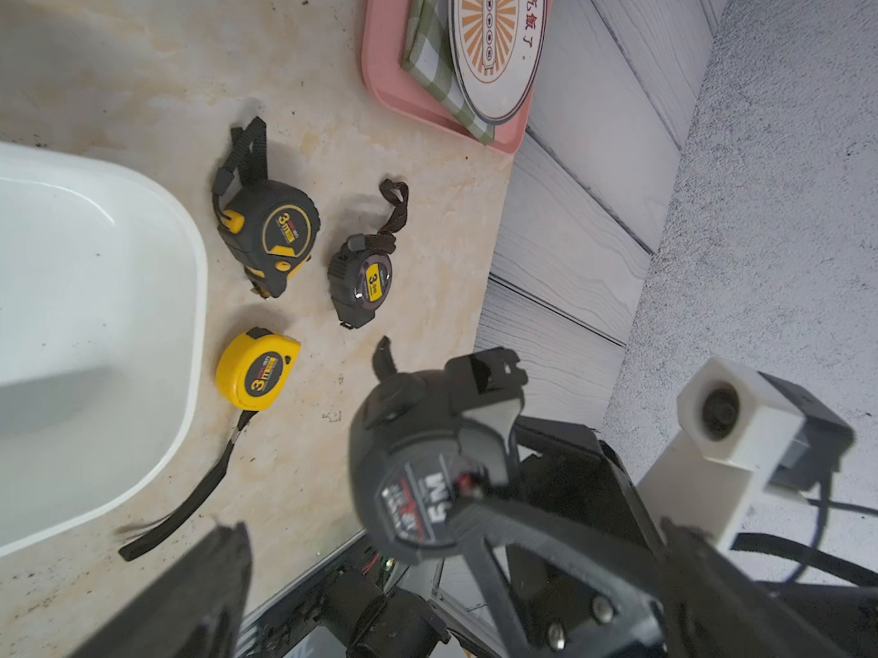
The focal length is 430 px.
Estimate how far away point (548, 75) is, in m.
0.596
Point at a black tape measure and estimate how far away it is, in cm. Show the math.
Pixel: (270, 217)
Edges: (220, 234), (295, 188)
Size in the image = √((295 - 220)² + (234 - 188)²) = 88 px
True size ≈ 5.6 cm
Depth = focal length × true size / size in the image = 430 × 5.6 / 88 = 27.4 cm
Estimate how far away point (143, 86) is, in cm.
23.8
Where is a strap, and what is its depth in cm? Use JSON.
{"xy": [175, 519], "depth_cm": 32.9}
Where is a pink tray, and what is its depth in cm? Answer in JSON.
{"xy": [395, 90], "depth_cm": 37.9}
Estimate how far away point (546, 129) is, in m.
0.606
